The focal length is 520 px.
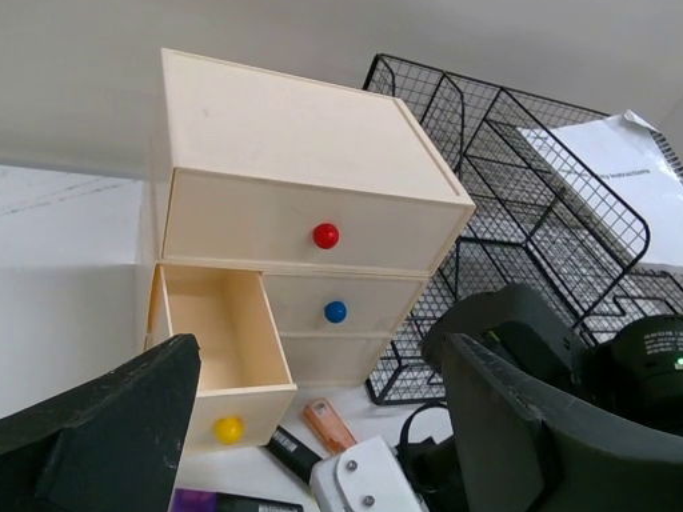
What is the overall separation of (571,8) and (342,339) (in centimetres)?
56.8

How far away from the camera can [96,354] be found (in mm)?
470

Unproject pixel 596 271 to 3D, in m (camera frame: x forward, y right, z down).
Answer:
(0.905, 0.444, 0.027)

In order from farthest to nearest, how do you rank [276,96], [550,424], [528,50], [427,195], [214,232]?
[528,50] > [276,96] > [427,195] > [214,232] > [550,424]

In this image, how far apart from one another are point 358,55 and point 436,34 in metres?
0.108

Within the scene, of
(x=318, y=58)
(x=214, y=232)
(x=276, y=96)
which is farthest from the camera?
(x=318, y=58)

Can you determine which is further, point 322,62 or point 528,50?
point 528,50

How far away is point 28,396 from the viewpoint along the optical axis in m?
0.419

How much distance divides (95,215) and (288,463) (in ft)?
1.201

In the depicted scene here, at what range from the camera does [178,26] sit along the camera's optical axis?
0.598 m

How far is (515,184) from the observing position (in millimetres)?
871

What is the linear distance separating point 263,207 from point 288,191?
2.0 centimetres

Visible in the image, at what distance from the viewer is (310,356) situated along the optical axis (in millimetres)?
490

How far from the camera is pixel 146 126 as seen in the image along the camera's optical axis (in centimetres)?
66.3

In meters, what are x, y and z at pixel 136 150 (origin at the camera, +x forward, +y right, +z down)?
(0.680, -0.265, -0.137)

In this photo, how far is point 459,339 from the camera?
0.444 feet

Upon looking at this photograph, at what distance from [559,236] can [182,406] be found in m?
0.931

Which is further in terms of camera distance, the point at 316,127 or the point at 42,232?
the point at 42,232

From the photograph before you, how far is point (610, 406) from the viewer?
28.1 centimetres

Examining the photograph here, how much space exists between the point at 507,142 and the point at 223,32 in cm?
38.5

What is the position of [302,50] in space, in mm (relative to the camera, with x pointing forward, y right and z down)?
(658, -49, -254)

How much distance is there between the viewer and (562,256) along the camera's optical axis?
2.969 ft

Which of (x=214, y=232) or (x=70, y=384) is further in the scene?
(x=70, y=384)
